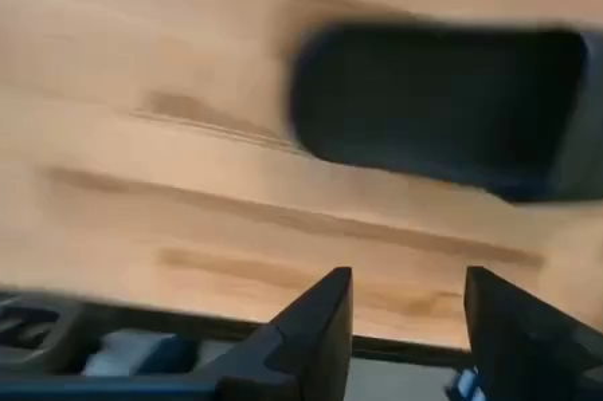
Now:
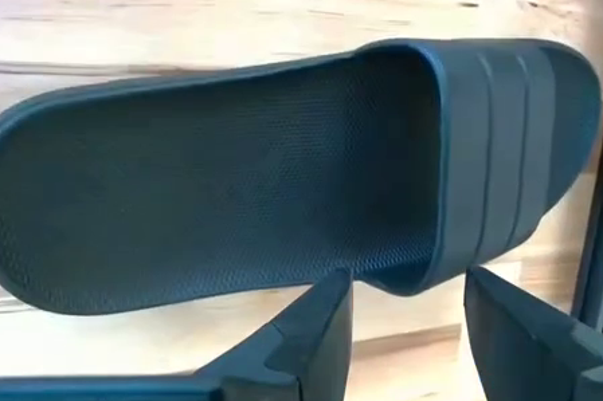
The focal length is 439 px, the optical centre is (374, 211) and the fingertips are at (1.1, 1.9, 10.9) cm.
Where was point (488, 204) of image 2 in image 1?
[599, 156]
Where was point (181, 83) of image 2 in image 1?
[419, 25]
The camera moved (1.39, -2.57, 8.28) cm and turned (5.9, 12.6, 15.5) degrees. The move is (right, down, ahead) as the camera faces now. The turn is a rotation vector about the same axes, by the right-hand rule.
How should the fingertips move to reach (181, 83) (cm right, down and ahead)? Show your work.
Same point in image 1: (419, 25)
Lens distortion: small
Without the rotation = (419, 25) rotated by (-5.9, -12.6, -15.5) degrees = (279, 82)
Parallax in x = 279 - 181 = 98 px
Pixels from centre = 279 - 374 = -95 px
Depth = (focal length * move right - pixels from centre * move ahead) / parallax = (439 * 1.39 - (-95) * 8.28) / 98 = (610.21 - (-786.6)) / 98 = 1396.81 / 98 = 14.3 cm
Right of the camera = (x - centre x) * depth / focal length = (181 - 374) * 14.3 / 439 = -6.3 cm
Down from the camera = (y - centre y) * depth / focal length = (83 - 211) * 14.3 / 439 = -4.2 cm
Offset = (right, down, depth) - fingertips = (-6.3, -4.2, 14.3) - (1.1, 1.9, 10.9) = (-7.4, -6.1, 3.4) cm
Would closing now pinch that exact spot? no
